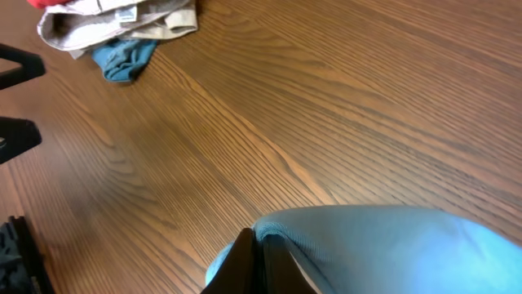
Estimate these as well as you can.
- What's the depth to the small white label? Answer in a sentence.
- The z-distance from the camera to the small white label is 39.4 cm.
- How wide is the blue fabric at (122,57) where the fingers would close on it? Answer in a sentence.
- Width-wise, the blue fabric at (122,57) comes in at 9.2 cm.
